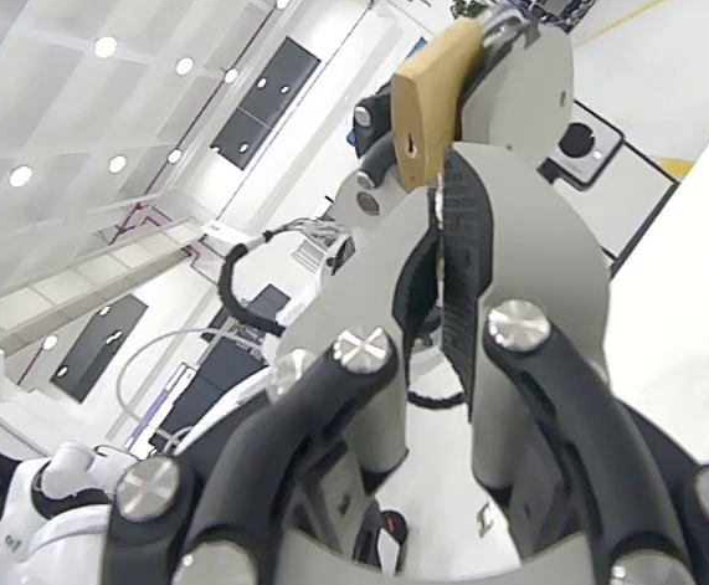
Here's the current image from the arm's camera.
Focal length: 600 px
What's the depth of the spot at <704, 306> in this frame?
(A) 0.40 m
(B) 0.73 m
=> (A)
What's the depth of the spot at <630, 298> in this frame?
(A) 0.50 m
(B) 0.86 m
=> (A)
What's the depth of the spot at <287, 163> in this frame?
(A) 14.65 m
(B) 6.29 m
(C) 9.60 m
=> (B)
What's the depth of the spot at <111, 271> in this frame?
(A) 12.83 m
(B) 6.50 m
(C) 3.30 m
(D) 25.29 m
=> (B)
